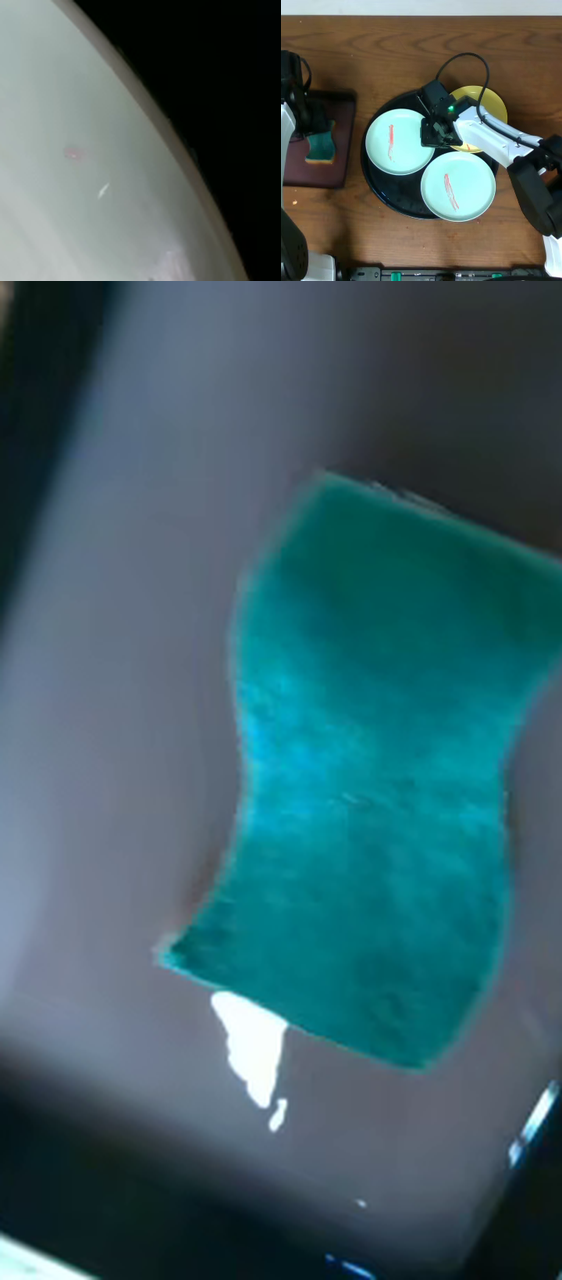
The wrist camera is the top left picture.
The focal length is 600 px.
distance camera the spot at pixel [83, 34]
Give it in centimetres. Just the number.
10.1
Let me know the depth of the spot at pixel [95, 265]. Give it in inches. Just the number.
4.2
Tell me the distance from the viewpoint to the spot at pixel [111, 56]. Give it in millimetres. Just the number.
98
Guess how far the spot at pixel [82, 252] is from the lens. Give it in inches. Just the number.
4.2
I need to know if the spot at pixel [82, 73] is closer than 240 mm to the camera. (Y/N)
Y
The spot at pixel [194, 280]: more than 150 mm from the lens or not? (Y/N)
N
